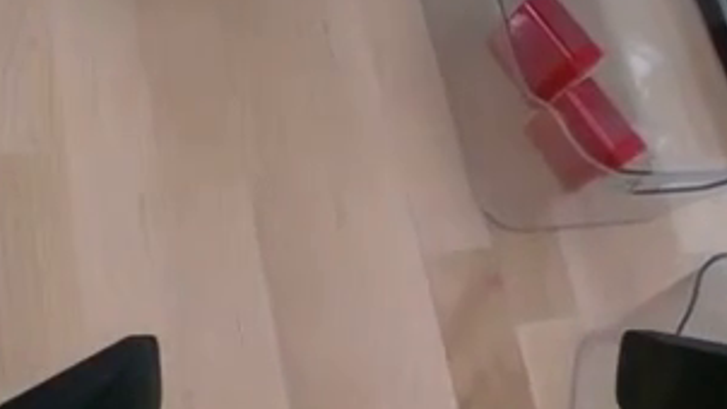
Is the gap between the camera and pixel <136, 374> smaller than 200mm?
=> yes
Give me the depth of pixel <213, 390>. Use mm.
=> 378mm, roughly.
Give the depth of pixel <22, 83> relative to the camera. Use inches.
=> That's 15.9in.
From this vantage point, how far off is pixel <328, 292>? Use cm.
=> 42.0cm, roughly.
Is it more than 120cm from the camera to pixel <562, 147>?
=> no
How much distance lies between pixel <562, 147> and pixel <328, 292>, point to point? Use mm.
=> 179mm
